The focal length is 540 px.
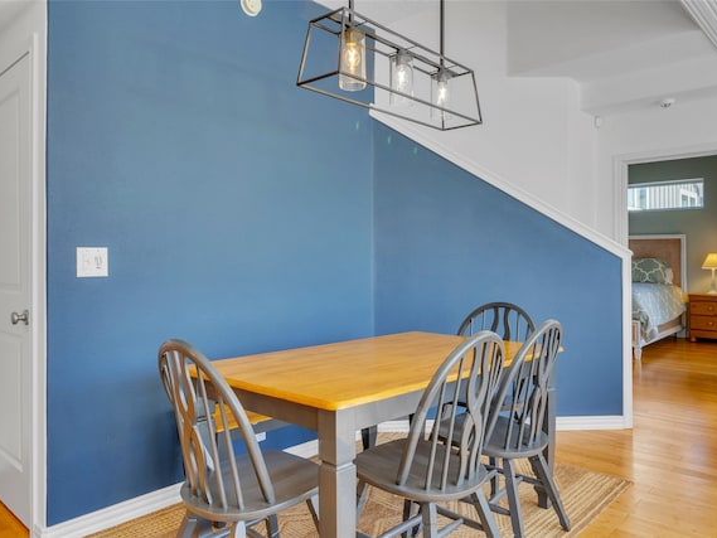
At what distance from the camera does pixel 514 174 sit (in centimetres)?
482

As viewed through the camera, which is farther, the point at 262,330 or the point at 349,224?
the point at 349,224

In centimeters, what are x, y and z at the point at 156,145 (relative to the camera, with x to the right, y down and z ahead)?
(-89, -55, 238)

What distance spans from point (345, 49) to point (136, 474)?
6.36 ft

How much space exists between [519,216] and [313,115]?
4.81 ft

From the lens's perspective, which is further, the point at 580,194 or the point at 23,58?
the point at 580,194

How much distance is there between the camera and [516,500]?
6.62 ft

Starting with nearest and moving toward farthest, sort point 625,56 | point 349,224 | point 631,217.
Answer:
point 349,224
point 625,56
point 631,217

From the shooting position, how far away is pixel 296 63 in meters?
3.00

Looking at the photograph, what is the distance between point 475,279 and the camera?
3.54m

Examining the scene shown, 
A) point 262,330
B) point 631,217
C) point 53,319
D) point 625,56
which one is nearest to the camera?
point 53,319

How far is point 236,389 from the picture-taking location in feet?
5.62

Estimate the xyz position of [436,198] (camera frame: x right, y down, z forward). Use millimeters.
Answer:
(515, -465, 3540)

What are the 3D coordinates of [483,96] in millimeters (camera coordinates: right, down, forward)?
(1079, -1493, 4650)

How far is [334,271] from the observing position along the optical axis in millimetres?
3246

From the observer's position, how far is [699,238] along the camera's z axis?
24.7 feet

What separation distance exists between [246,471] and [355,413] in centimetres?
48

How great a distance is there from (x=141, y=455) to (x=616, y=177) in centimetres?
479

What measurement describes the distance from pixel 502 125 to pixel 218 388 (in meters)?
4.05

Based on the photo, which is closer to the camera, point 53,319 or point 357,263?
point 53,319

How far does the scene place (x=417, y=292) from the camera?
3551 mm

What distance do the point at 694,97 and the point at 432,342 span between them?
368 cm

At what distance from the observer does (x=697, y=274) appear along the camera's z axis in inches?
295
